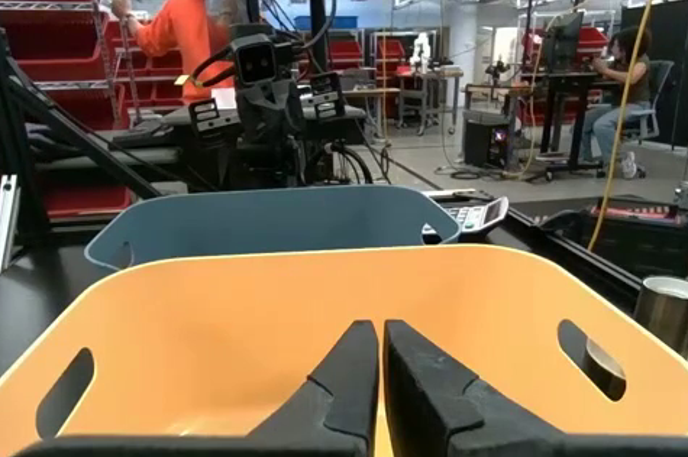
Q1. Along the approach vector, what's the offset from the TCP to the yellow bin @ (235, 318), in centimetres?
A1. About 19.0 cm

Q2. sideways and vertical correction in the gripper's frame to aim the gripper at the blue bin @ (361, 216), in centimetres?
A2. Right by 2.6 cm, down by 7.6 cm

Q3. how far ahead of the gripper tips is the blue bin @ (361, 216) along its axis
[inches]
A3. About 15.4 in

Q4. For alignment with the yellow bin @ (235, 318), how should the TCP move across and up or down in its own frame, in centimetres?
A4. Left by 7.3 cm, down by 9.4 cm

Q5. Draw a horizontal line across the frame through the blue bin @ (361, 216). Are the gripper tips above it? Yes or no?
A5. No

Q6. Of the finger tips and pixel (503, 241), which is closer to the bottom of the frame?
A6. The finger tips

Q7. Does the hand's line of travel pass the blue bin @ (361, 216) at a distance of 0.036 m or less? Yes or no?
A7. No

